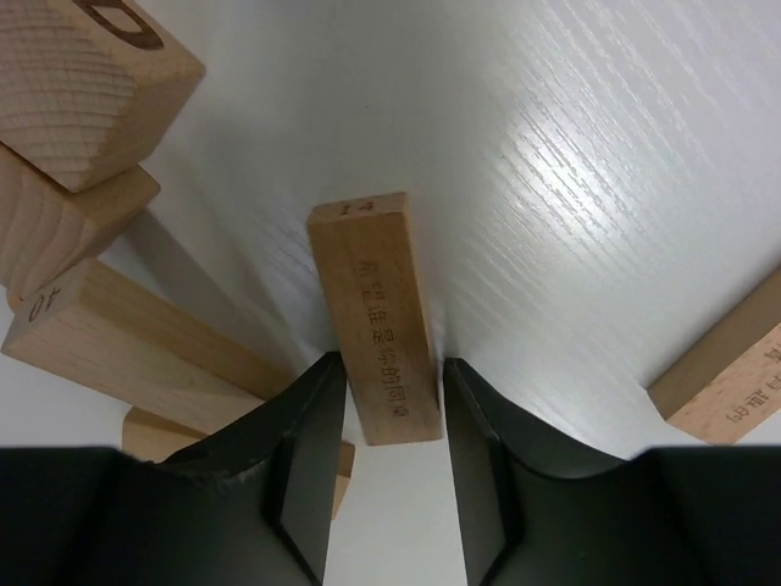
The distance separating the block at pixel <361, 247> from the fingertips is 0.049 m.
